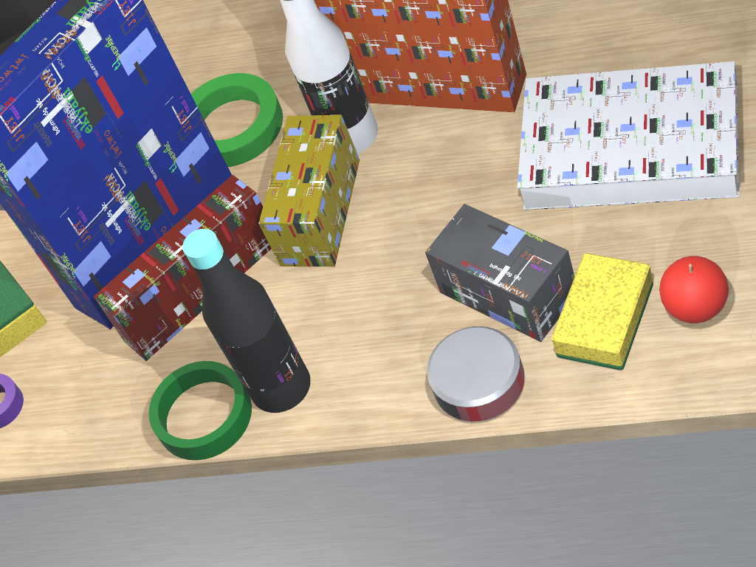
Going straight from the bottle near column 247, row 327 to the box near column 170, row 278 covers 0.17 m.
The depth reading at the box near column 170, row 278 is 1.52 m.
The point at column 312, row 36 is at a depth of 1.52 m.
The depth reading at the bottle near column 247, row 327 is 1.38 m.
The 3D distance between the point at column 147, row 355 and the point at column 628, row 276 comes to 0.47 m.
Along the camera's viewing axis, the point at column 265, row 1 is 1.82 m out.
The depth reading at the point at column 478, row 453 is 2.30 m.
